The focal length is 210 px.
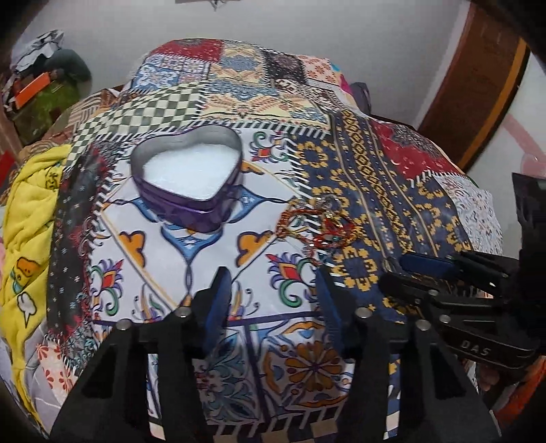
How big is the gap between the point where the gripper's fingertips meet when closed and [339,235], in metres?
0.071

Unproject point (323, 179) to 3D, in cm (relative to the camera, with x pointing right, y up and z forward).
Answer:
(5.2, 4.2, 21.3)

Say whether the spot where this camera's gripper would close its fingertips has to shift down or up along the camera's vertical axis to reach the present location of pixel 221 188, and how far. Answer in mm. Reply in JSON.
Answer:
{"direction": "up", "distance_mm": 55}

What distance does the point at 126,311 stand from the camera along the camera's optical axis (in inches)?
4.00

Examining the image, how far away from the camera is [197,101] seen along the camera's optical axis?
9.15 inches

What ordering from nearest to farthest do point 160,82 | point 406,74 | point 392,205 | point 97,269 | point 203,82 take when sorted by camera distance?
point 97,269
point 392,205
point 203,82
point 160,82
point 406,74

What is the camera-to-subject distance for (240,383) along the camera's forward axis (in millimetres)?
87

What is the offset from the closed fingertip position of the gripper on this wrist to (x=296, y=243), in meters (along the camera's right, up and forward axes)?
(0.017, 0.017, 0.027)

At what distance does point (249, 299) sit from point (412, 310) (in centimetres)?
12.2

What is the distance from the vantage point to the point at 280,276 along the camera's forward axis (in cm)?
13.4

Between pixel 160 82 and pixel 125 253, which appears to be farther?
pixel 160 82

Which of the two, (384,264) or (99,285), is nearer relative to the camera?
(99,285)

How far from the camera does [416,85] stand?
4.225 feet

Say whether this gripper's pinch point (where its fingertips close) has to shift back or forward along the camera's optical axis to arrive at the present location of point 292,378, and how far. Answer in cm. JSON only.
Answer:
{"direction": "back", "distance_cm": 3.9}

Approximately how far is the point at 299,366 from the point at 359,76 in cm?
180.6

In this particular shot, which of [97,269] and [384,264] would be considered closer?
[97,269]

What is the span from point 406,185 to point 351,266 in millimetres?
150

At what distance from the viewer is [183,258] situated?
12.6 centimetres

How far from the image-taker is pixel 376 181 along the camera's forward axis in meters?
0.229

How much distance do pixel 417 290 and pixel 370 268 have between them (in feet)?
0.158

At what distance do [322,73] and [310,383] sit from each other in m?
0.798

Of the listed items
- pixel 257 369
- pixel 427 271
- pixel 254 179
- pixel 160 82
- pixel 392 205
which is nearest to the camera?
pixel 257 369

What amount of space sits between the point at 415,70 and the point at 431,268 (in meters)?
2.013

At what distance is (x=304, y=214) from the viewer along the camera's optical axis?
0.581 ft

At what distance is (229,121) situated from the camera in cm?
21.7

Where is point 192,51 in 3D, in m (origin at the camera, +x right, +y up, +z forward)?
(-0.253, 0.520, 0.456)

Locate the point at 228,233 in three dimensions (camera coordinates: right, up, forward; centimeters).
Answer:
(-3.3, -1.0, 15.1)
